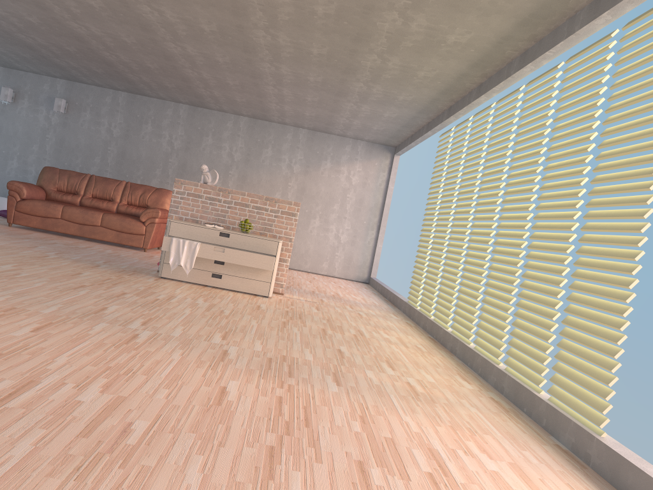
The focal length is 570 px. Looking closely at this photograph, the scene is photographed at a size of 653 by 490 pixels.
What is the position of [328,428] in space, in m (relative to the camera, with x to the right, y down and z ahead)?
(0.01, 0.77, 2.39)

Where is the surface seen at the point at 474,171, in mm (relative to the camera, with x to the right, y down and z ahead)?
(1353, -675, 5182)

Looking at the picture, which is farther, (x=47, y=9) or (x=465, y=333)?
(x=47, y=9)

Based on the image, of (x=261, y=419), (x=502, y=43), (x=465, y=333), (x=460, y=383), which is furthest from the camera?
(x=465, y=333)

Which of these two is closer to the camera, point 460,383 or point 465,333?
point 460,383

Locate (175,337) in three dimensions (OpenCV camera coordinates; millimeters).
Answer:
(-925, 563, 3453)

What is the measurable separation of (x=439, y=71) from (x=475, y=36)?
1.02 metres

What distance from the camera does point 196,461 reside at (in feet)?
6.04

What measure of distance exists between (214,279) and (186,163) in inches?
179

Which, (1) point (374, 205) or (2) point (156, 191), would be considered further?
(1) point (374, 205)

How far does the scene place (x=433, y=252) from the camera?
20.1 feet

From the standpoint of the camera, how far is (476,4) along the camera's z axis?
12.3 ft

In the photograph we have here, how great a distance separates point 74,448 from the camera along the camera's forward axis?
1770 millimetres

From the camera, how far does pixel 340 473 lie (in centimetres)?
196

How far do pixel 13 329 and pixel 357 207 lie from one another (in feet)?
24.5

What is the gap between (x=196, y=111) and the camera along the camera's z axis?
9.80 metres

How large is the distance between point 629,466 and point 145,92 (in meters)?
8.91

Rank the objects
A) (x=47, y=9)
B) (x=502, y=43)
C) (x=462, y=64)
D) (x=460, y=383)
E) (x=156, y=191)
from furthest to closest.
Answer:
(x=156, y=191)
(x=47, y=9)
(x=462, y=64)
(x=502, y=43)
(x=460, y=383)

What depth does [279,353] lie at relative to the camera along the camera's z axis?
3.55 m

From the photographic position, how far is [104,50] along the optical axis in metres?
7.01

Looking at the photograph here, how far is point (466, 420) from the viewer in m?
2.89

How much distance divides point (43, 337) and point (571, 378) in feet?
8.88

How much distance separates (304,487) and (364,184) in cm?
844
